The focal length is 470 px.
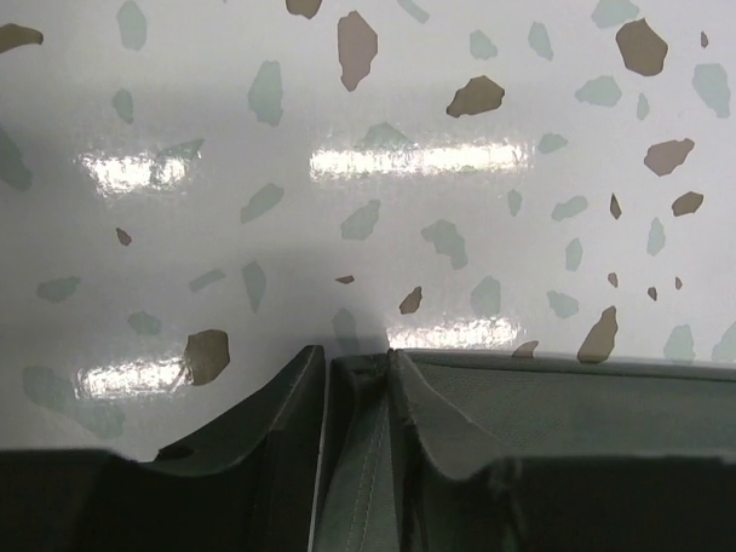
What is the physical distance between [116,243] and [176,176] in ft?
0.083

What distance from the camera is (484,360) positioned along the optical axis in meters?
0.165

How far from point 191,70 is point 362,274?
0.075 metres

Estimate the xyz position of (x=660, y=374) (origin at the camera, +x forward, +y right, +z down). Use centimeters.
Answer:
(18.3, 11.7, 3.9)

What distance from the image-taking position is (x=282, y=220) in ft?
0.464

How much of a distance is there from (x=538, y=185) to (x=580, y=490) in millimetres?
139

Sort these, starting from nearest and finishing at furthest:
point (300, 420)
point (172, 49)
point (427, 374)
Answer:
point (300, 420)
point (172, 49)
point (427, 374)

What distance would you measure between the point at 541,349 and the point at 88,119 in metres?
0.159

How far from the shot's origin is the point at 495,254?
6.23 inches

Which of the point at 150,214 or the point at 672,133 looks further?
the point at 672,133

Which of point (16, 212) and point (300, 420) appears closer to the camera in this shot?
point (300, 420)

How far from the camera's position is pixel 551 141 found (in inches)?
6.06

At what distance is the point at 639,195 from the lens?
6.51 inches

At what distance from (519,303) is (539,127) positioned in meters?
0.059

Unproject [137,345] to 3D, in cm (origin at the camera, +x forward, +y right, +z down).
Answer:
(14.0, -6.8, 2.1)

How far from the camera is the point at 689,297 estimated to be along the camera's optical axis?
0.588ft

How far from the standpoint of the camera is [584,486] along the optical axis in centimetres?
3.2

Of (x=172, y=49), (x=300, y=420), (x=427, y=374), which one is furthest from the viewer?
(x=427, y=374)

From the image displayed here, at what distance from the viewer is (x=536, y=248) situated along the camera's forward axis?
0.161 m

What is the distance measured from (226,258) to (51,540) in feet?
0.373

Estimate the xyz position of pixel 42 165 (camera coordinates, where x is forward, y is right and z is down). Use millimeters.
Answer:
(125, -86, -29)

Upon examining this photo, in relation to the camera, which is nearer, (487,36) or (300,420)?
(300,420)

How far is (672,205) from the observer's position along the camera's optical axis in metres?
0.169
